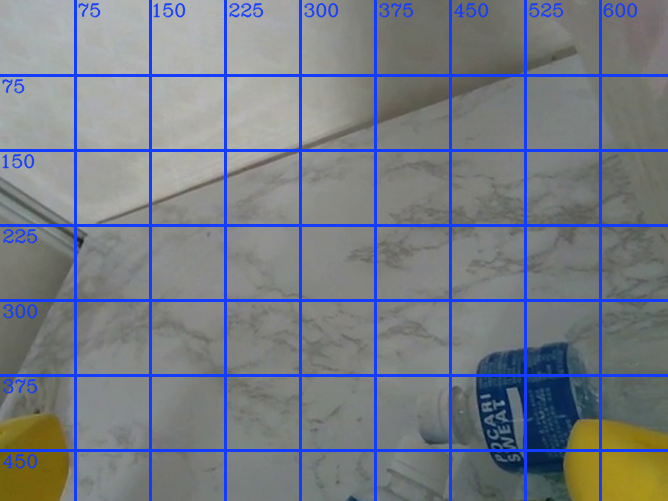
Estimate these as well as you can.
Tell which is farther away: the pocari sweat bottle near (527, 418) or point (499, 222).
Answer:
point (499, 222)
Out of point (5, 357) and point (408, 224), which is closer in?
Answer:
point (408, 224)
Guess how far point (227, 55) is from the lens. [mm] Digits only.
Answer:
511
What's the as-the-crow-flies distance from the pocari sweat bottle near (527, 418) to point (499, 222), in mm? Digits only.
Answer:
182
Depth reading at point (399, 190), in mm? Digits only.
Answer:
471
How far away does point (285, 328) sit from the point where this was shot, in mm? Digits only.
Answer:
458
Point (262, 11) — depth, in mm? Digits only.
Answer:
463
